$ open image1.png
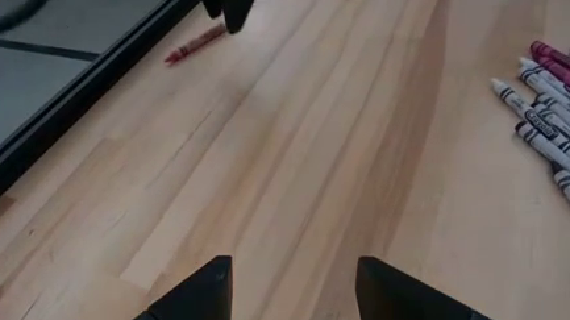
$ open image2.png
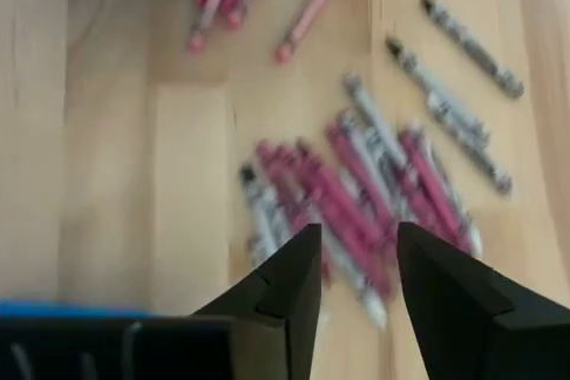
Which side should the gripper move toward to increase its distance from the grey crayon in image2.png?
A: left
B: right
A
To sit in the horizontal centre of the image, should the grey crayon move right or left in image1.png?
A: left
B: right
A
